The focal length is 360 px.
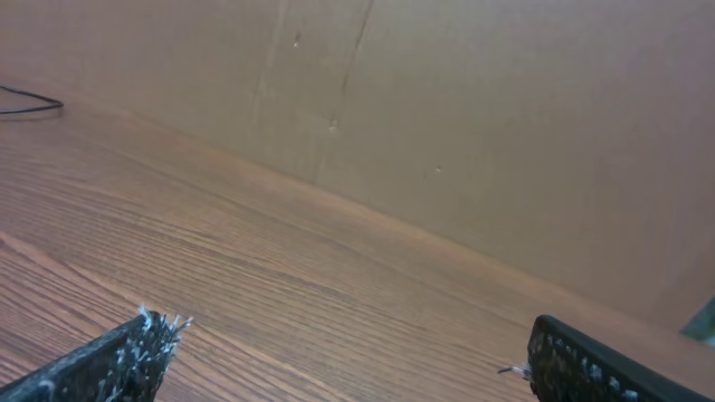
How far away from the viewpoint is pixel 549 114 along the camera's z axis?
0.534 meters

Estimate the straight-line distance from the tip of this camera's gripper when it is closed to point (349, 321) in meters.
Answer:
0.300

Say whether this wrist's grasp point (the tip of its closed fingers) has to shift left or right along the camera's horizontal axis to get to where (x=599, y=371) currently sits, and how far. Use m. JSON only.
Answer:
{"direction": "right", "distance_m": 0.048}

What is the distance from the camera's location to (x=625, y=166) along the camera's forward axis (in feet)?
1.745

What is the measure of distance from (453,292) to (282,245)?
23.9 cm

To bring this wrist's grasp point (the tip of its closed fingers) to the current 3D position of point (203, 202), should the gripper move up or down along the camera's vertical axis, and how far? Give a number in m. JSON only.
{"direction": "up", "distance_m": 0.030}

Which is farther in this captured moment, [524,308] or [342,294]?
[524,308]

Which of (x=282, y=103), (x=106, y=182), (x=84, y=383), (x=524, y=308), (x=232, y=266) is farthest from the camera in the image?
(x=282, y=103)

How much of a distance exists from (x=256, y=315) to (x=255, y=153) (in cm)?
38.9

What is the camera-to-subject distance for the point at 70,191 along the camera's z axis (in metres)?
0.422

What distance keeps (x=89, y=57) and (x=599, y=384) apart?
899 mm

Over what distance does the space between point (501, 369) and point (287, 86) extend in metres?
0.516

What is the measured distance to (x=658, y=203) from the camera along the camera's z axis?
0.537 m

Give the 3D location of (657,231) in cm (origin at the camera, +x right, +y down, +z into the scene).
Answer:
(46.5, 5.0, 55.0)

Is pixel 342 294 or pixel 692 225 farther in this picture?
pixel 692 225

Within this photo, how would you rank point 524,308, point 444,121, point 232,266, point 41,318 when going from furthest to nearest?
point 444,121 → point 524,308 → point 232,266 → point 41,318

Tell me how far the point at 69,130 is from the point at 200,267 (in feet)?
1.224

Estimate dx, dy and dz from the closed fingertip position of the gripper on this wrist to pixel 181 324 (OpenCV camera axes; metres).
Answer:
(-0.149, 0.073, 0.215)

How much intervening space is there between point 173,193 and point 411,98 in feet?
1.241

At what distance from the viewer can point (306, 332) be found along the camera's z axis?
349 mm

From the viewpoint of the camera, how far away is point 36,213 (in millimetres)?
372

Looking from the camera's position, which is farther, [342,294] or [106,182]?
[106,182]

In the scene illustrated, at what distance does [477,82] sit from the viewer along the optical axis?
1.782 ft

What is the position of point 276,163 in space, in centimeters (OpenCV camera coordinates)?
(-14.3, -6.5, 66.6)

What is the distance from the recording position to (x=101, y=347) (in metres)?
0.069

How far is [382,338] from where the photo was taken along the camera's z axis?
1.218 ft

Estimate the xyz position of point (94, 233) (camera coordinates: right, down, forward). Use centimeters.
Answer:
(-26.9, 3.6, 37.2)
